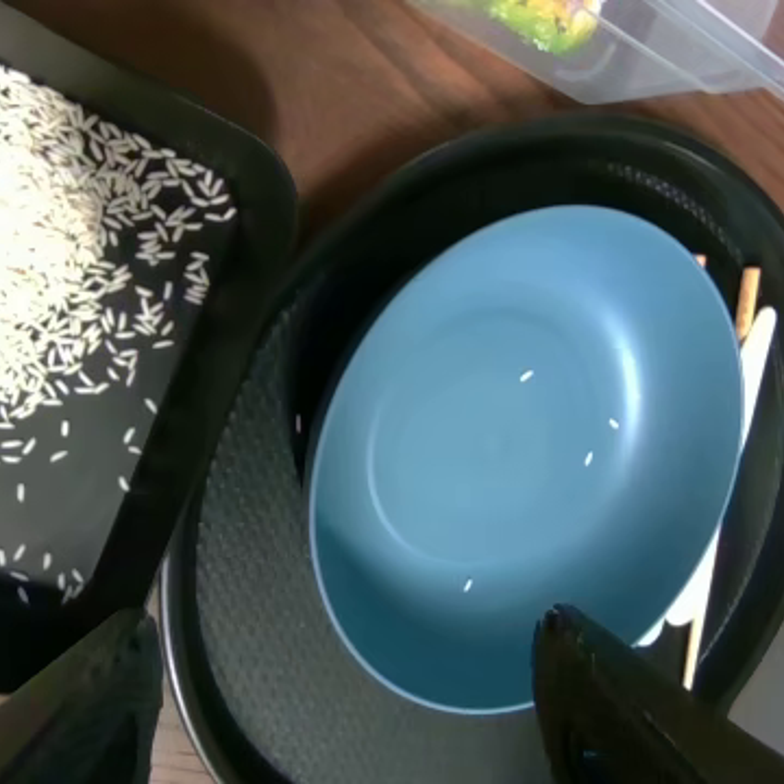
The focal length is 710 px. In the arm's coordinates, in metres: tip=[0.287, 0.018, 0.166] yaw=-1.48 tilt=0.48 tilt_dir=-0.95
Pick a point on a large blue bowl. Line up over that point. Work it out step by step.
Large blue bowl: at (525, 454)
Spot straight below the gripper: (147, 389)
Error right in the image ≈ 0.165 m
Error up in the image ≈ -0.043 m
Image right, in the arm's axes = (cos(yaw), sin(yaw)) = (cos(-1.48), sin(-1.48)) = (0.091, -0.996)
Image up, in the arm's axes = (-sin(yaw), cos(yaw)) = (0.996, 0.091)
Move = error right × image right + error up × image up = 0.165 × (0.091, -0.996) + (-0.043) × (0.996, 0.091) = (-0.028, -0.168) m
Goal = tip + move = (0.287, 0.018) + (-0.028, -0.168) = (0.259, -0.150) m
Length of the move = √((-0.028)² + (-0.168)²) = 0.170 m
Already lined up (within 0.02 m)? 0.170 ≥ 0.02, so no
